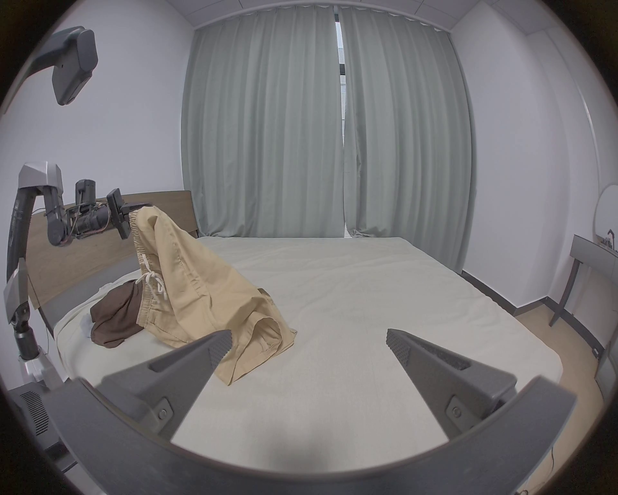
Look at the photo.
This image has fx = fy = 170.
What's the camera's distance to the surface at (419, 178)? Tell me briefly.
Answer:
The surface at (419, 178) is at a depth of 122.9 centimeters.
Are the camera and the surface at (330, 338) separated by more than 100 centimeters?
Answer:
No.
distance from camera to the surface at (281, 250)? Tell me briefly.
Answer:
The range from the camera to the surface at (281, 250) is 113.0 centimeters.
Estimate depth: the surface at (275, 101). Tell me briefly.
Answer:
The distance between the lens and the surface at (275, 101) is 112.0 centimeters.
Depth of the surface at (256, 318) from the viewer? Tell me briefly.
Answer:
Measured from the camera, the surface at (256, 318) is 36.0 centimeters away.
